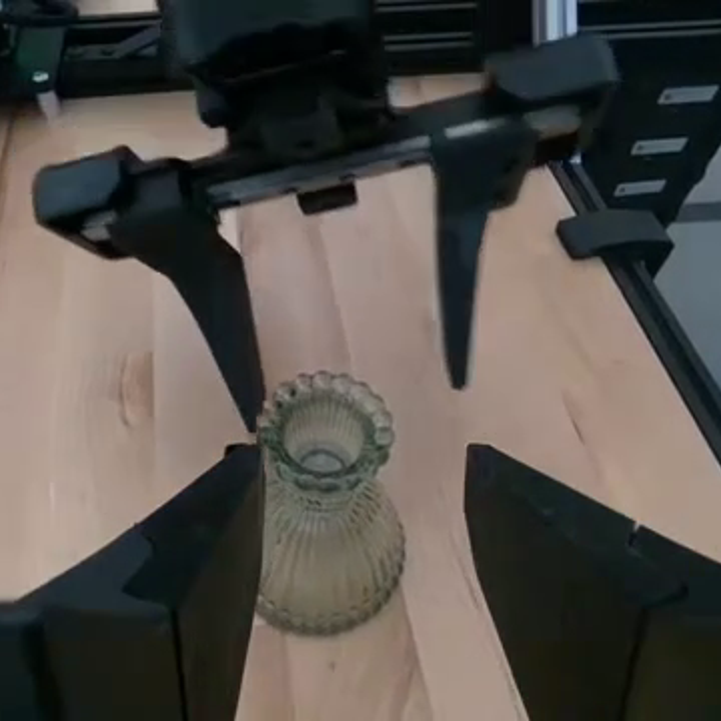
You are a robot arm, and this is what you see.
Which way should you move, and how far in each direction, so you point directly at the holder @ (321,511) in inches? Answer in a sentence.

The horizontal and vertical correction to target the holder is 0.3 inches to the left and 2.2 inches down.

Would moving the gripper 2 inches in its pointing direction leave it still before the holder?

yes

